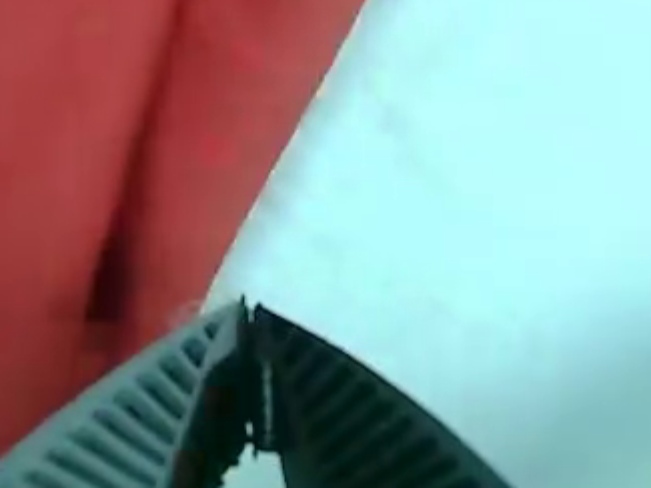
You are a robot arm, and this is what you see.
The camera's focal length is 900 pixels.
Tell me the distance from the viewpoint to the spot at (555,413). Roughly 0.198 meters.
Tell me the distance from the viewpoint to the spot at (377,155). Roughly 0.171 meters.
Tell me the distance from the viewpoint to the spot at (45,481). Roughly 0.095 meters.
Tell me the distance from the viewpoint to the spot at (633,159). Roughly 0.171 meters.
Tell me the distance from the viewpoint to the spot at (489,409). Roughly 0.198 meters.
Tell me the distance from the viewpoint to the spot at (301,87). Roughly 0.158 meters.
